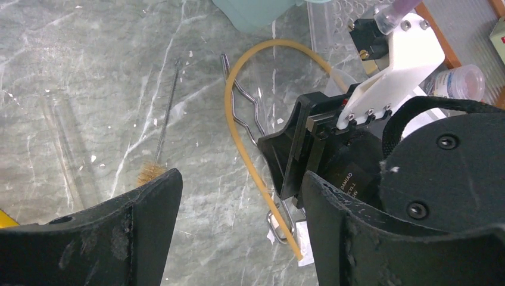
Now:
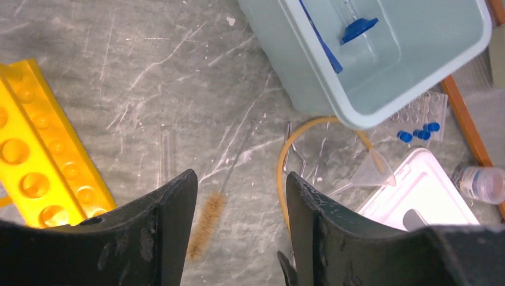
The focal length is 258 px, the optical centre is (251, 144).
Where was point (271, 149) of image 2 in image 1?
[210, 95]
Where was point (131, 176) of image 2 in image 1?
[20, 171]
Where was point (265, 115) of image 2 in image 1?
[191, 54]
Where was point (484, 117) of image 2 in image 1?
[443, 16]
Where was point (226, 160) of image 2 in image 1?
[154, 121]
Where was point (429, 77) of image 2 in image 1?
out of view
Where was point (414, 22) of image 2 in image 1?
out of view
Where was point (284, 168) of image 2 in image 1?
[235, 115]
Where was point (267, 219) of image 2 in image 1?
[228, 183]
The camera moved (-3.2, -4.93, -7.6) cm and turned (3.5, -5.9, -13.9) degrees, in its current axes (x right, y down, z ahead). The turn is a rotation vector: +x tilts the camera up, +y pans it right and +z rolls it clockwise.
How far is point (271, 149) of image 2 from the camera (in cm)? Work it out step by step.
Same point in image 1: (210, 95)
Lens distortion: small
Without the rotation = (210, 95) rotated by (-3.5, 5.9, 13.9) degrees = (248, 106)
Disparity in y = 106 - 149 = -43 px
Pixels from centre = 106 - 144 = -38 px
Depth = (focal length × move down - pixels from centre × move ahead) / disparity = (258 × (-4.93) - (-38) × (-7.6)) / (-43) = (-1271.94 - 288.8) / (-43) = -1560.74 / (-43) = 36.3 cm
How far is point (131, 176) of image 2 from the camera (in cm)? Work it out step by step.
Same point in image 1: (20, 171)
Lens distortion: small
Without the rotation = (20, 171) rotated by (-3.5, 5.9, 13.9) degrees = (62, 135)
Disparity in x = 62 - 131 = -69 px
Pixels from centre = 62 - 251 = -189 px
Depth = (focal length × move right - pixels from centre × move ahead) / disparity = (258 × (-3.2) - (-189) × (-7.6)) / (-69) = (-825.6 - 1436.4) / (-69) = -2262 / (-69) = 32.8 cm
